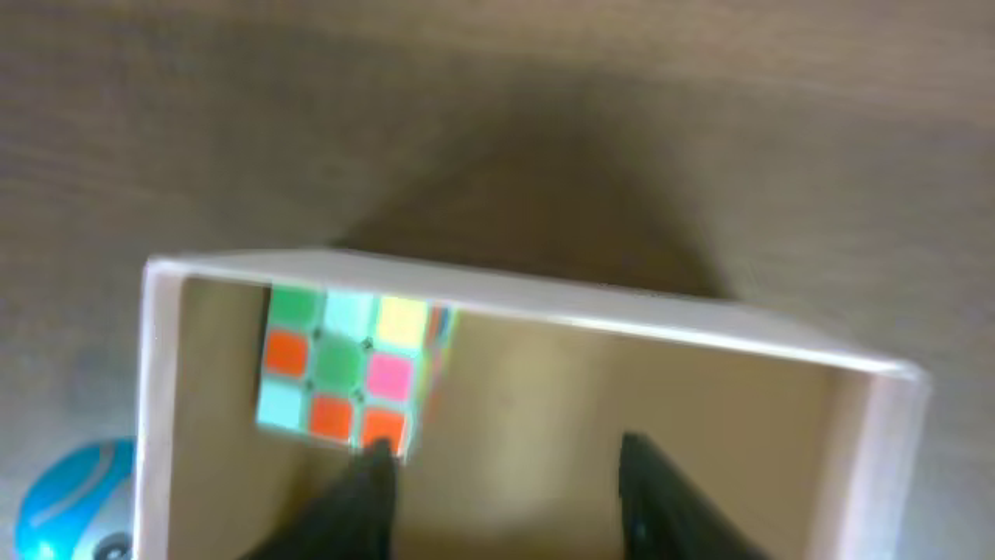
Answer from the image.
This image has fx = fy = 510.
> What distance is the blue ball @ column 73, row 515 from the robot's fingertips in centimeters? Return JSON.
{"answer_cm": 20.2}
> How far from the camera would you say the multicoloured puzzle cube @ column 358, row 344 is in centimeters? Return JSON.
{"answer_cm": 17.2}
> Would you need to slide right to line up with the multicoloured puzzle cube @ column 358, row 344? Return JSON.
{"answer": false}
